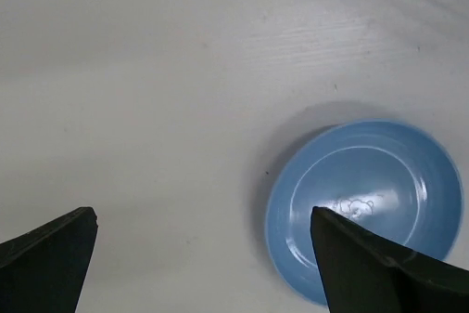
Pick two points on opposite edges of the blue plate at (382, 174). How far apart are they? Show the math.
Real size ≈ 19.4 cm
Edge pixels: (266, 240), (455, 167)
Size in pixels = √((455 − 266)² + (240 − 167)²) = 203 px
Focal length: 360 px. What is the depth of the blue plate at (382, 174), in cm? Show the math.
Distance = focal length × real size ÷ size in pixels = 360 × 19.4 ÷ 203 = 34.4 cm
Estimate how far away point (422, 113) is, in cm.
35.8
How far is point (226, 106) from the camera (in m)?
0.347
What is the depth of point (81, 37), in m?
0.329
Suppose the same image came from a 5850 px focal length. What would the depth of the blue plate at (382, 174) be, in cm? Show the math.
Distance = focal length × real size ÷ size in pixels = 5850 × 19.4 ÷ 203 = 559.1 cm
